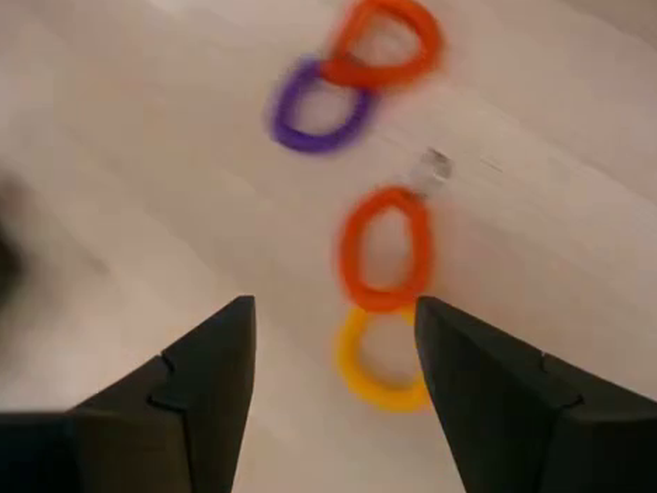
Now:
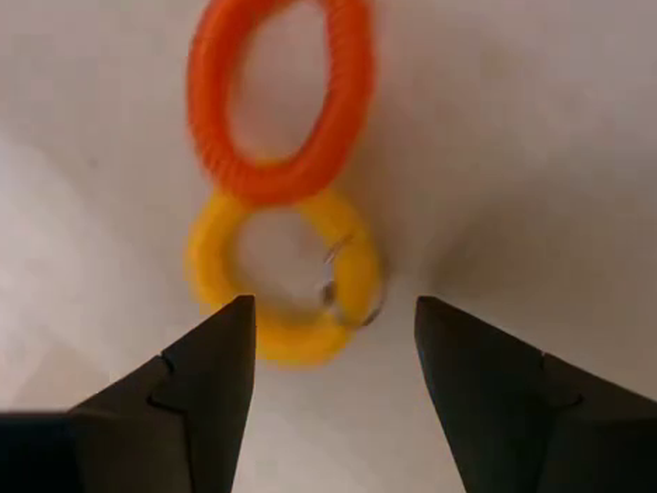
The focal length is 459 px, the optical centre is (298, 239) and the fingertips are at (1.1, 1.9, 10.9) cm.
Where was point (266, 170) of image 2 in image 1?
[380, 295]
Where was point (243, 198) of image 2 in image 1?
[364, 306]
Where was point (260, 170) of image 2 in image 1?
[374, 291]
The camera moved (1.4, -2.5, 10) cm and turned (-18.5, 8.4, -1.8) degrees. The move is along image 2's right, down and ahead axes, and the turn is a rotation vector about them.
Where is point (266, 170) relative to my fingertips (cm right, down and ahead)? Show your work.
Same point in image 1: (380, 295)
Lens distortion: small
Corrected for the turn = (380, 295) rotated by (18.5, -8.4, 1.8) degrees = (312, 147)
Shift in x = 312 - 266 = 46 px
Pixels from centre = 312 - 298 = 14 px
Depth = (focal length * move right - pixels from centre * move ahead) / shift = (459 * 1.4 - 14 * 10) / 46 = (642.6 - 140) / 46 = 502.6 / 46 = 10.9 cm
Right of the camera = (x - centre x) * depth / focal length = (266 - 298) * 10.9 / 459 = -0.8 cm
Down from the camera = (y - centre y) * depth / focal length = (170 - 239) * 10.9 / 459 = -1.6 cm
Offset = (right, down, depth) - fingertips = (-0.8, -1.6, 10.9) - (1.1, 1.9, 10.9) = (-1.9, -3.5, 0.0) cm
Between the fingers? no
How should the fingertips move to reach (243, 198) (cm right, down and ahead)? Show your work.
Same point in image 1: (364, 306)
Lens distortion: small
Corrected for the turn = (364, 306) rotated by (18.5, -8.4, 1.8) degrees = (296, 157)
Shift in x = 296 - 243 = 53 px
Pixels from centre = 296 - 298 = -2 px
Depth = (focal length * move right - pixels from centre * move ahead) / shift = (459 * 1.4 - (-2) * 10) / 53 = (642.6 - (-20)) / 53 = 662.6 / 53 = 12.5 cm
Right of the camera = (x - centre x) * depth / focal length = (243 - 298) * 12.5 / 459 = -1.5 cm
Down from the camera = (y - centre y) * depth / focal length = (198 - 239) * 12.5 / 459 = -1.1 cm
Offset = (right, down, depth) - fingertips = (-1.5, -1.1, 12.5) - (1.1, 1.9, 10.9) = (-2.6, -3.0, 1.6) cm
Between the fingers? no
